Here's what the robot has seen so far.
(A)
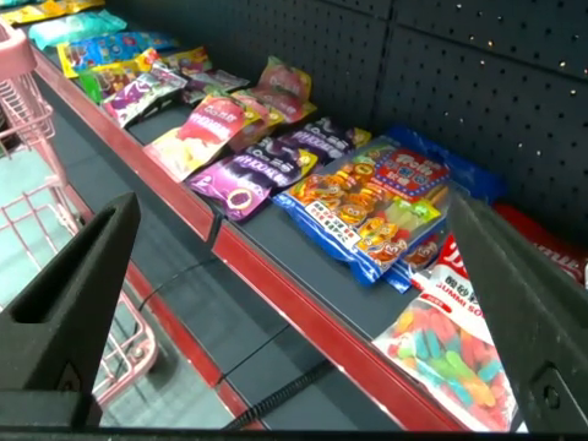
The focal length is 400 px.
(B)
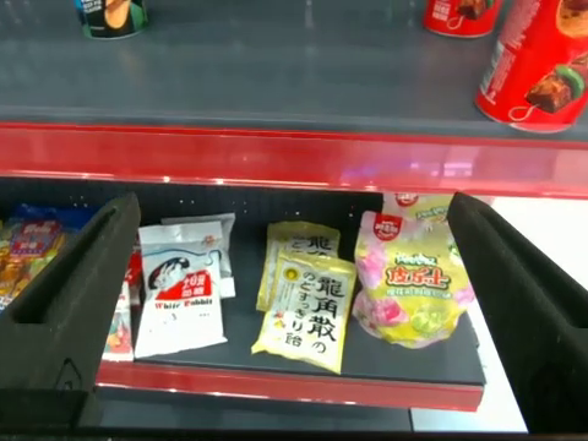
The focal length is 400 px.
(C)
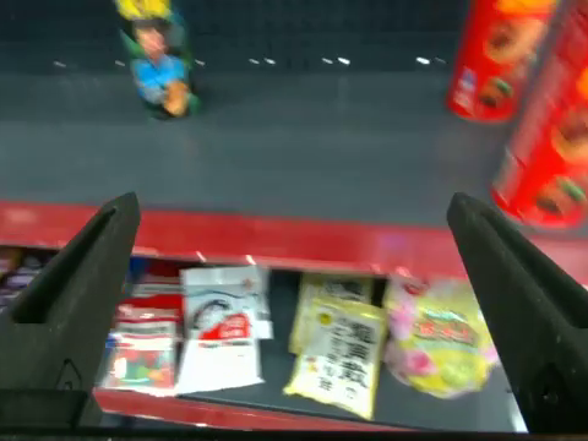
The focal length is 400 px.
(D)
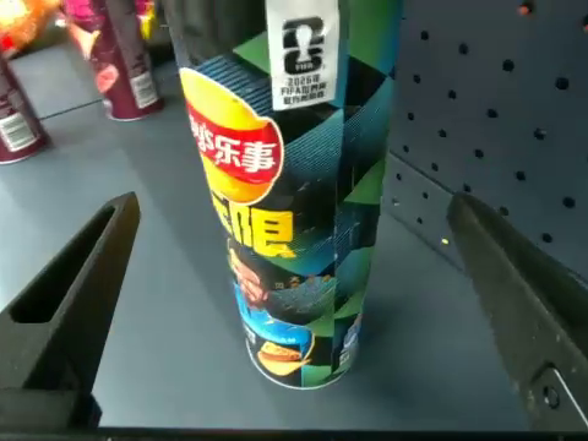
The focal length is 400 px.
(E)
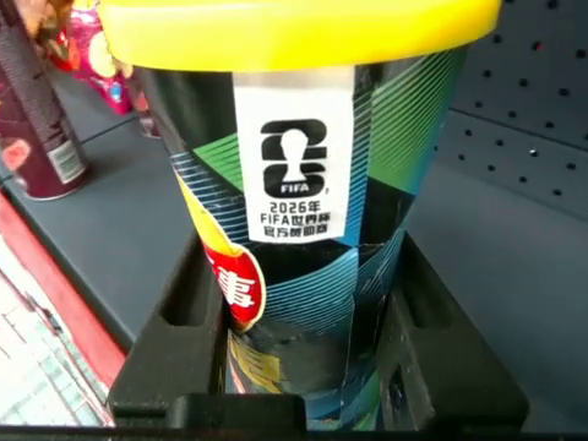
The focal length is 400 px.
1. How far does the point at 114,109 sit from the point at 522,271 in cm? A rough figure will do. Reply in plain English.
44 cm or so.
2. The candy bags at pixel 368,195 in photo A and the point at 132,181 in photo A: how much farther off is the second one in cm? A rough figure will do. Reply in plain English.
67 cm, approximately.
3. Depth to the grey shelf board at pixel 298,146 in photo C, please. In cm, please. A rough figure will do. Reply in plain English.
Somewhere near 40 cm.
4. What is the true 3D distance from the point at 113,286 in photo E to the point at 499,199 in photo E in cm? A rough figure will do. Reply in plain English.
They're about 30 cm apart.
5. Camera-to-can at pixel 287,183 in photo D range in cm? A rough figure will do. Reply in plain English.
Around 12 cm.
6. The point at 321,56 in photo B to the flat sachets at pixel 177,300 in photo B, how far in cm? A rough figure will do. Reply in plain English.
Best guess: 42 cm.
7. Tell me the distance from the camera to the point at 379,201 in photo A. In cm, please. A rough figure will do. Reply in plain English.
The depth is 47 cm.
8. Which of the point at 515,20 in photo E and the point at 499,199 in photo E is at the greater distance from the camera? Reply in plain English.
It would be the point at 499,199 in photo E.
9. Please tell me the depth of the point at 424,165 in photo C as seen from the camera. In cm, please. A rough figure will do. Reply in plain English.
The camera is 37 cm from the point at 424,165 in photo C.
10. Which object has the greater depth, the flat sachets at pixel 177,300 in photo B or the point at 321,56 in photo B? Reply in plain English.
The flat sachets at pixel 177,300 in photo B is further away.
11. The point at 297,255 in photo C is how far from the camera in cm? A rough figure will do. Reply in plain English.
The camera is 32 cm from the point at 297,255 in photo C.
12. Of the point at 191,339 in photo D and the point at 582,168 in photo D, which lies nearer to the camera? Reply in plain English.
I'd say the point at 582,168 in photo D.
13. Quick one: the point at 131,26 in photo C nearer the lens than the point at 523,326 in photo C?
no
